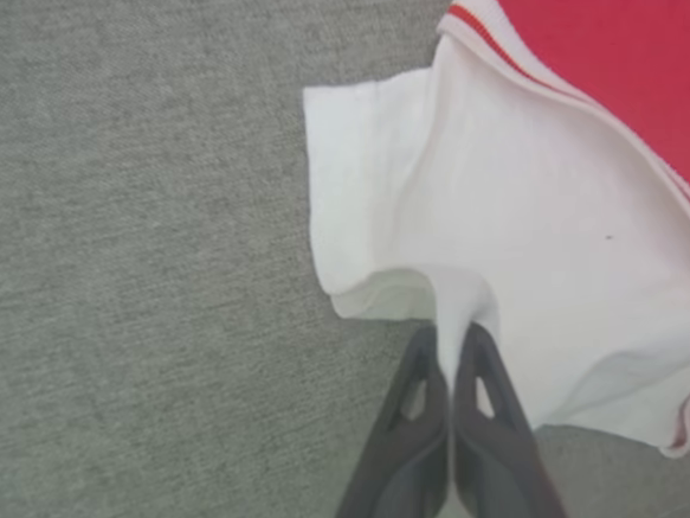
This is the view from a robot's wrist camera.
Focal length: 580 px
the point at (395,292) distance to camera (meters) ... 0.15
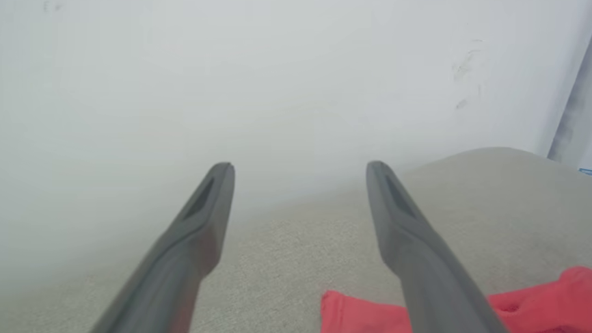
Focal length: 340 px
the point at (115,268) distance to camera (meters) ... 0.38
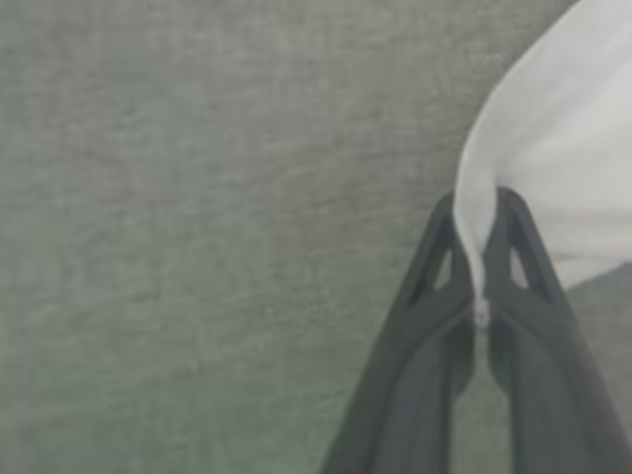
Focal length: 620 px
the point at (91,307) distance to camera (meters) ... 0.14
